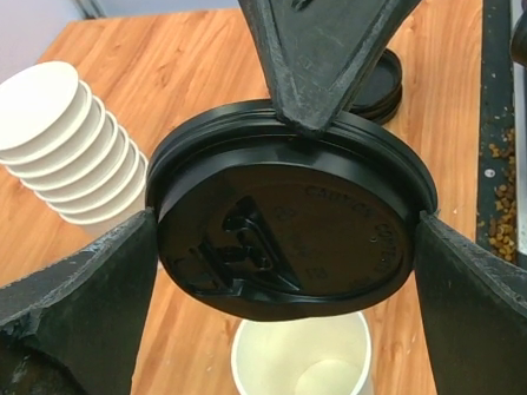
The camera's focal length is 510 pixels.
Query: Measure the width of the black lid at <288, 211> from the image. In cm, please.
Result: It measures about 7.5 cm.
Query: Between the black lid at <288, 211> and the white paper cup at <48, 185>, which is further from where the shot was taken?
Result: The white paper cup is farther.
